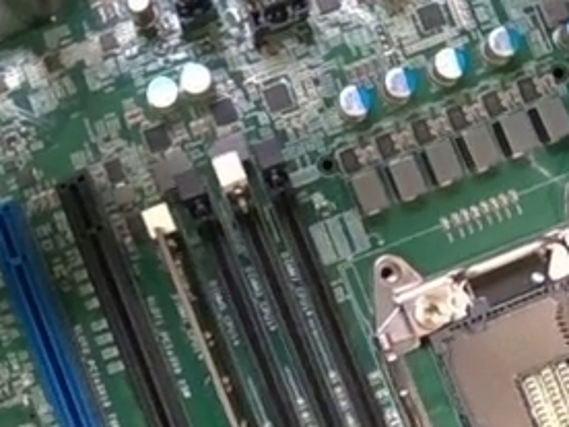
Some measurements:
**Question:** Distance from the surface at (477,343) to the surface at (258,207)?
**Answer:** ~0.067 m

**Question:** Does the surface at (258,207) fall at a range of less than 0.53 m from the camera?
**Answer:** yes

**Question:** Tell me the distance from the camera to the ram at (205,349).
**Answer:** ~0.209 m

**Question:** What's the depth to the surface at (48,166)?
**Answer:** ~0.213 m

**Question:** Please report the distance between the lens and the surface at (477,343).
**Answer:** ~0.213 m

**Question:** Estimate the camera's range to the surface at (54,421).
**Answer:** ~0.210 m

